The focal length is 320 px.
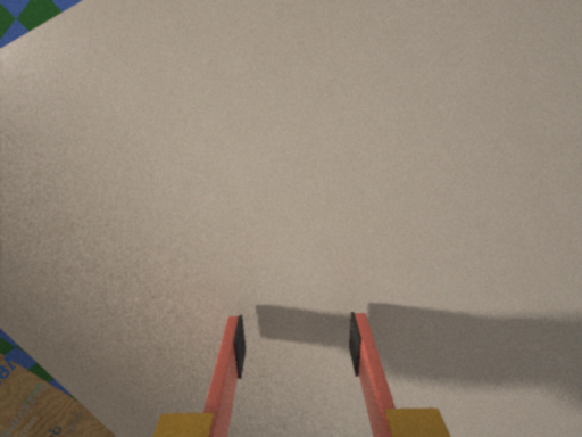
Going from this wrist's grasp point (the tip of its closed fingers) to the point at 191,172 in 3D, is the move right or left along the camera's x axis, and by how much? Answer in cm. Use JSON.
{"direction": "left", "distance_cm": 3.6}

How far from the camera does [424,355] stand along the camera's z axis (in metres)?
0.144

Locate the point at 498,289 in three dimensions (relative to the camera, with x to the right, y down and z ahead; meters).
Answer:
(0.082, 0.028, 0.128)

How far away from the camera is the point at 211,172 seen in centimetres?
10.9

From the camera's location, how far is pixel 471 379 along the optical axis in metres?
0.151

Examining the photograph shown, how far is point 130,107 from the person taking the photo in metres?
0.100

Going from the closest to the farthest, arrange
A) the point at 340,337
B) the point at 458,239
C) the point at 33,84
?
1. the point at 33,84
2. the point at 458,239
3. the point at 340,337

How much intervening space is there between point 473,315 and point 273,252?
0.087 meters

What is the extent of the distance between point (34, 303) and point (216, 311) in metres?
0.076

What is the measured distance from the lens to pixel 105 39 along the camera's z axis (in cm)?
9.2

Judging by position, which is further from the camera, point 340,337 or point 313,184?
point 340,337

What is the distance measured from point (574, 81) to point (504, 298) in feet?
0.264

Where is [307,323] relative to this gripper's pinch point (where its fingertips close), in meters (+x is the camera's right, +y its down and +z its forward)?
(0.005, 0.000, 0.008)

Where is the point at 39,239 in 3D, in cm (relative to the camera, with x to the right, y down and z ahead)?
(-9.4, 0.8, 12.1)

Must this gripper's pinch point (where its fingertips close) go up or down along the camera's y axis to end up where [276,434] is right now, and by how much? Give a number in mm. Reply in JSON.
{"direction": "down", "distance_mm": 69}

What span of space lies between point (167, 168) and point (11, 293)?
0.295ft

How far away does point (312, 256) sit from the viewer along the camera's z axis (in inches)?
4.82

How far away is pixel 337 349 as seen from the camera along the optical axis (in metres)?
0.144

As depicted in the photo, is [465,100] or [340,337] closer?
[465,100]

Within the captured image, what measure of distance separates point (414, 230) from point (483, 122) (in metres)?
0.041

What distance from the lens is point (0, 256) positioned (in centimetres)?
12.5

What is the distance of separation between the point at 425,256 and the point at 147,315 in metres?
0.115

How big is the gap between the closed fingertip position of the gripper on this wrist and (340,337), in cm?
2.3

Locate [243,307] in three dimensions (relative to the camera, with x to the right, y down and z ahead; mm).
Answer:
(-20, 37, 134)

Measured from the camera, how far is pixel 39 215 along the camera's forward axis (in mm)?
117

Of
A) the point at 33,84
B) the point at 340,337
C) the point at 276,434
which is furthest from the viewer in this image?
the point at 276,434
